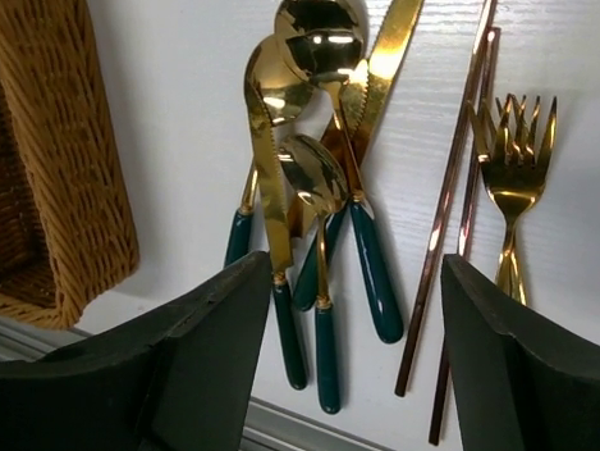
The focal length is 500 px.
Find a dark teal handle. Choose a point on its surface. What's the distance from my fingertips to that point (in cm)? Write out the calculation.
Where the fingertips would meet: pixel (353, 263), depth ≈ 14.9 cm
Dark teal handle: pixel (383, 301), depth ≈ 26.2 cm
Forward = object depth - fingertip depth = 26.2 - 14.9 = 11.3 cm
Right of the fingertips ≈ 1.1 cm
Down from the fingertips ≈ 3.4 cm
Straight-line distance = √(forward² + right² + down²) = √(11.3² + 1.1² + 3.4²) = 11.9 cm
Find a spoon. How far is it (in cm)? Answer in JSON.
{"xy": [312, 171], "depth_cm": 22.8}
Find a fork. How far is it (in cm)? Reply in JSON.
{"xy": [513, 171], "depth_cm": 21.5}
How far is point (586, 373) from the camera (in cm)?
6.2
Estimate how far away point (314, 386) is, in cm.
32.3
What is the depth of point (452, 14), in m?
0.21
